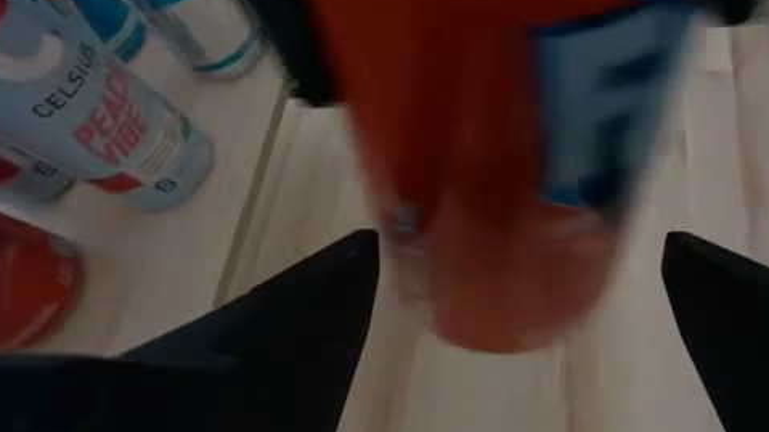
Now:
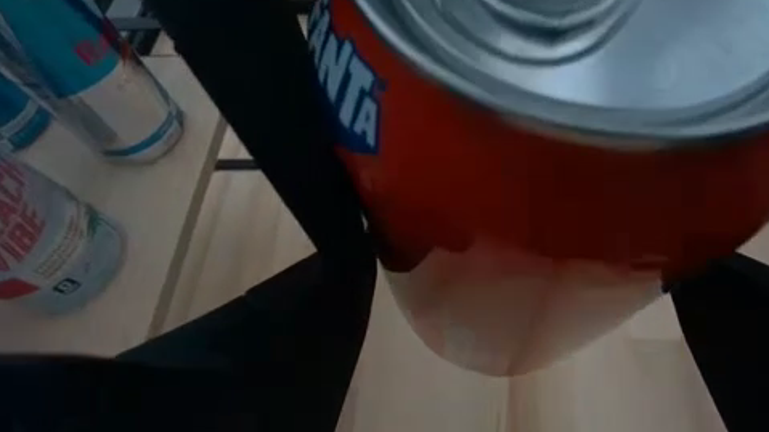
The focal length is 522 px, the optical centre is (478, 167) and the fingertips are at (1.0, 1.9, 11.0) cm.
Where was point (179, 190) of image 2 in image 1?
[259, 108]
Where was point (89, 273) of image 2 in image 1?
[183, 175]
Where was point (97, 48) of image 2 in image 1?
out of view
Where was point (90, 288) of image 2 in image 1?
[185, 189]
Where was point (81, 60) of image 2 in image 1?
out of view
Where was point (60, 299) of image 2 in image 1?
[160, 197]
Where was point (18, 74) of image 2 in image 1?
out of view
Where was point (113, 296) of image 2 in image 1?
[203, 200]
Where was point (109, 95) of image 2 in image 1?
[198, 10]
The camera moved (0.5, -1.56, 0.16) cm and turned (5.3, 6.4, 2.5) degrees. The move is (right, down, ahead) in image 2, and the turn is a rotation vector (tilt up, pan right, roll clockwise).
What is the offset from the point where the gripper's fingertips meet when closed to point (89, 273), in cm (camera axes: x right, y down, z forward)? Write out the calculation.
In image 1: (183, 175)
Lens distortion: small
Without the rotation = (183, 175) rotated by (-5.3, -6.4, -2.5) degrees = (100, 241)
Parallax in y = 241 − 273 = -32 px
Pixels from centre = 241 − 167 = 74 px
Depth = (focal length × move down − pixels from centre × move ahead) / parallax = (522 × (-1.56) − 74 × 0.16) / (-32) = (-814.32 − 11.84) / (-32) = -826.16 / (-32) = 25.8 cm
Right of the camera ≈ -19.6 cm
Down from the camera ≈ 5.4 cm
Offset = (right, down, depth) − fingertips = (-19.6, 5.4, 25.8) − (1.0, 1.9, 11.0) = (-20.6, 3.5, 14.8) cm
Between the fingers? no
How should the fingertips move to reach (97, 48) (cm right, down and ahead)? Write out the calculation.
In image 1: out of view, so can't triangulate
Depth ≈ 25.4 cm
Right of the camera ≈ -18.9 cm
Down from the camera ≈ -5.8 cm
Offset = (right, down, depth) − fingertips = (-18.9, -5.8, 25.4) − (1.0, 1.9, 11.0) = (-19.9, -7.7, 14.4) cm
Between the fingers? no
